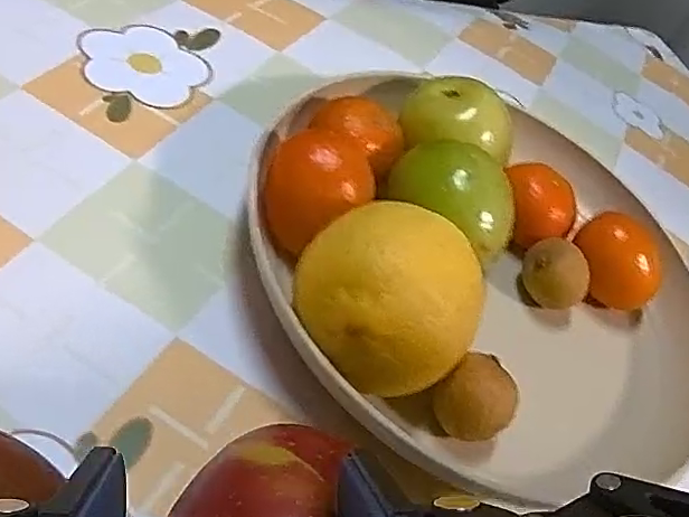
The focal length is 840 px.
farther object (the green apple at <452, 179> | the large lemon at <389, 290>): green apple
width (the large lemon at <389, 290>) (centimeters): 5.4
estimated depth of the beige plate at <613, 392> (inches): 11.6
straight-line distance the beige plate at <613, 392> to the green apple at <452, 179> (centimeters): 10.7
